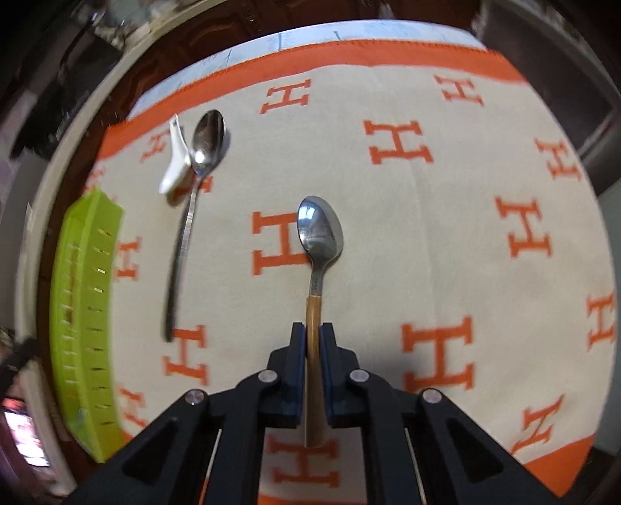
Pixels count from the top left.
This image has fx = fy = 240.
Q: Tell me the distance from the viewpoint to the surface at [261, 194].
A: 16.4 centimetres
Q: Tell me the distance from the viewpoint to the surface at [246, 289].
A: 15.0 centimetres
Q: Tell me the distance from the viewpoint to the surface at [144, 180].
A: 20.9 centimetres
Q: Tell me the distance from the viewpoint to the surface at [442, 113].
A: 14.9 centimetres
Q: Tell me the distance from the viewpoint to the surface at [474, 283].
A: 12.0 centimetres
